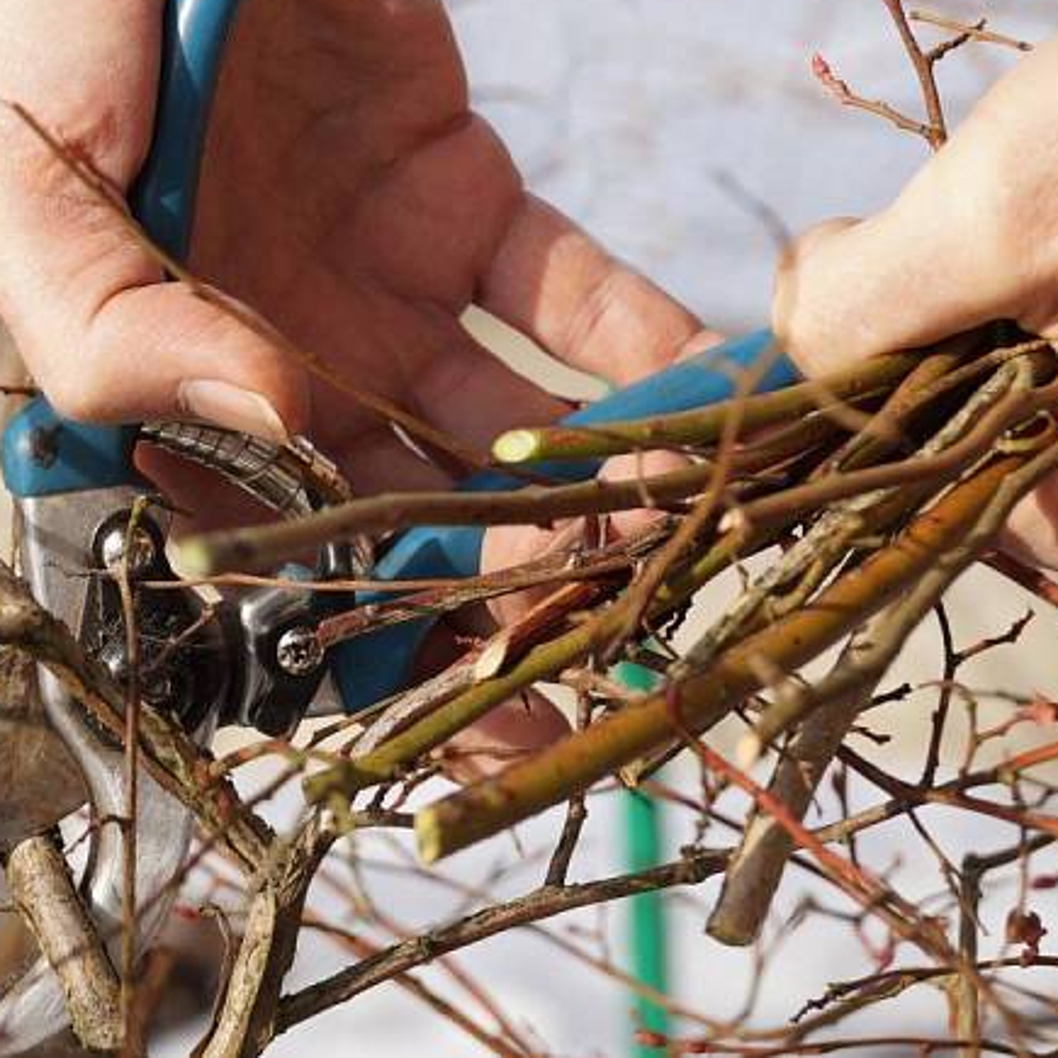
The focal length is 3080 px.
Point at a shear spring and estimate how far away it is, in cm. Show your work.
Position in the image: (259, 465)
Opposite edges: (144, 426), (346, 497)
Size in pixels = √((346 − 144)² + (497 − 426)²) = 214 px
Physical size ≈ 3.0 cm
Depth = focal length × physical size / size in pixels = 3080 × 3.0 / 214 = 43.2 cm
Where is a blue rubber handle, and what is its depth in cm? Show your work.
Position in the image: (463, 543)
Opposite edges: (331, 665), (764, 329)
Size in pixels = √((764 − 331)² + (665 − 329)²) = 548 px
Physical size ≈ 7.9 cm
Depth = focal length × physical size / size in pixels = 3080 × 7.9 / 548 = 44.4 cm
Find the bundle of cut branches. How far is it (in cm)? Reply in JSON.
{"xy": [738, 494], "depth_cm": 37.2}
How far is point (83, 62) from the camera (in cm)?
44.0
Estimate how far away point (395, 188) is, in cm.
53.8
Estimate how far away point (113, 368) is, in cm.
40.8
